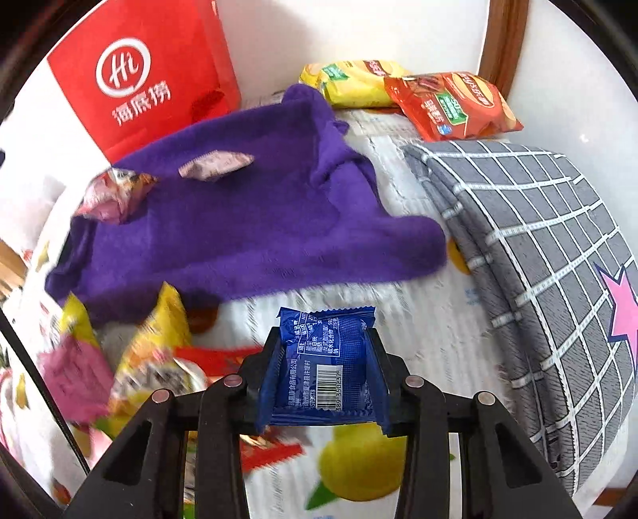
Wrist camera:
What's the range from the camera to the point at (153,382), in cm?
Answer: 8.7
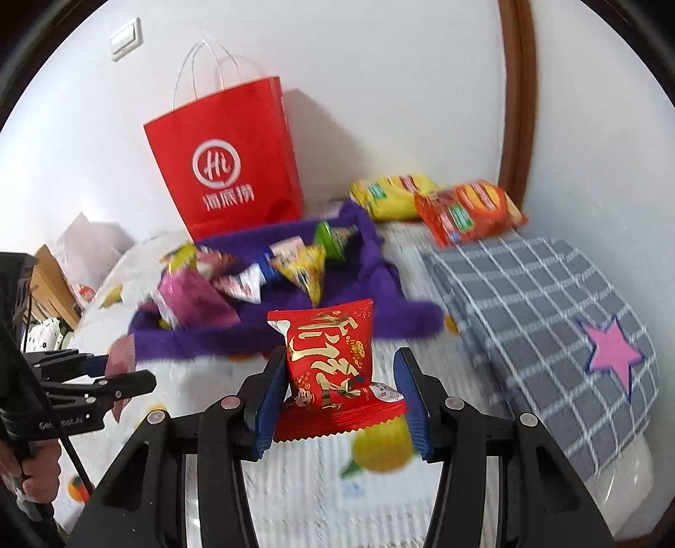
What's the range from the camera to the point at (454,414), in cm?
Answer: 6.8
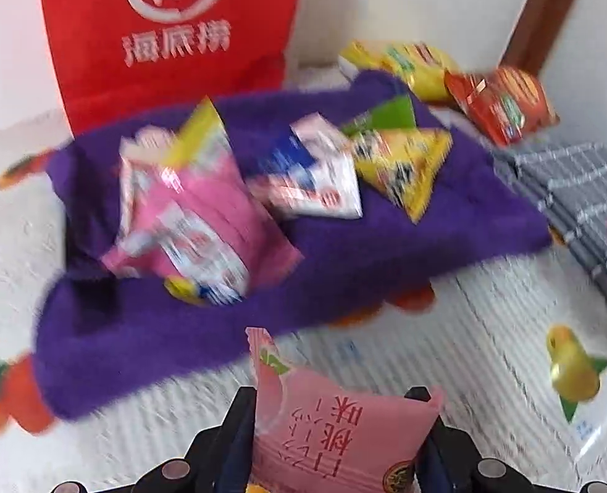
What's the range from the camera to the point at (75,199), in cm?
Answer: 23.0
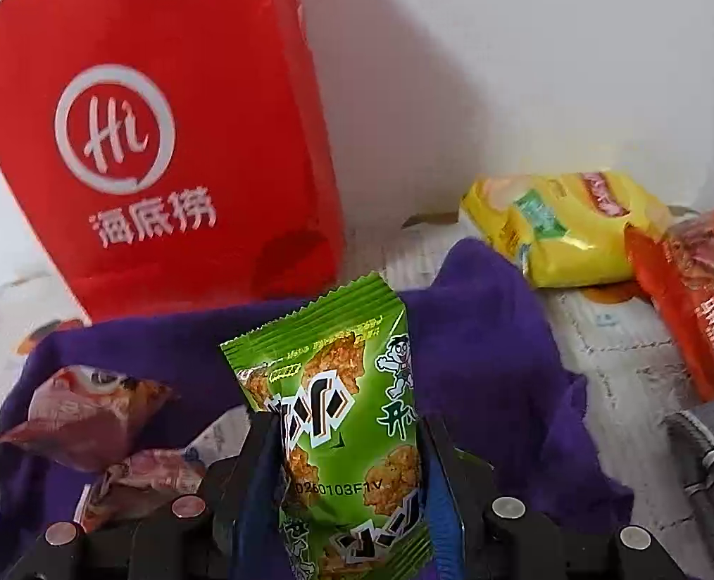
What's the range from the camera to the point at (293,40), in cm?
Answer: 21.9
